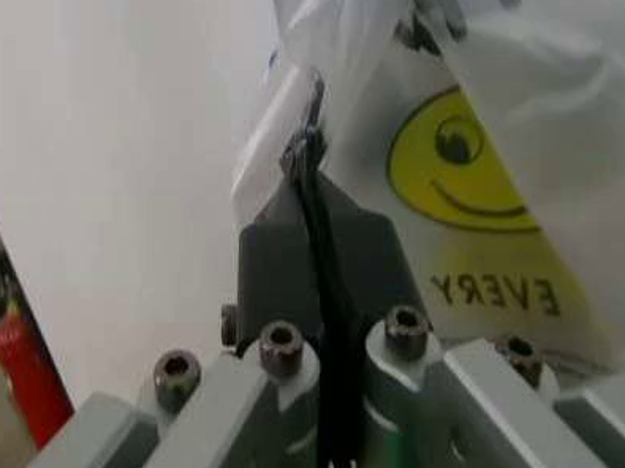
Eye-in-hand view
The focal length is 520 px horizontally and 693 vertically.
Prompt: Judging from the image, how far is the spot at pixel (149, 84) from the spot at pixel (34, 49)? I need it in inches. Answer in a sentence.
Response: The real-world distance between the spot at pixel (149, 84) and the spot at pixel (34, 49) is approximately 7.9 inches.

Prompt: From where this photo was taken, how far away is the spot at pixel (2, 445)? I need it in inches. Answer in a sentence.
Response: The camera sees the spot at pixel (2, 445) at a depth of 71.8 inches.

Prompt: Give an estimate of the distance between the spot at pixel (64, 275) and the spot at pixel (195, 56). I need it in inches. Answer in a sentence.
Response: Measured point to point, the spot at pixel (64, 275) and the spot at pixel (195, 56) are 16.1 inches apart.

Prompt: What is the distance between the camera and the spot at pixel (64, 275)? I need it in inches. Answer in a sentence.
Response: The camera is separated from the spot at pixel (64, 275) by 28.8 inches.

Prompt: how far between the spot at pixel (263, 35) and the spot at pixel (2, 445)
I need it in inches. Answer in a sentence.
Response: In the real scene, the spot at pixel (263, 35) and the spot at pixel (2, 445) are separated by 76.1 inches, point to point.

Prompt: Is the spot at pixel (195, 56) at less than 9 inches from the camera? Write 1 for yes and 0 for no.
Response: 0

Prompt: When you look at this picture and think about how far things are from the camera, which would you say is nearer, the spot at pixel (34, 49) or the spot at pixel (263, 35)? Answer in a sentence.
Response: Looking at the spot at pixel (34, 49) and the spot at pixel (263, 35), what sits nearer the lens is the spot at pixel (263, 35).

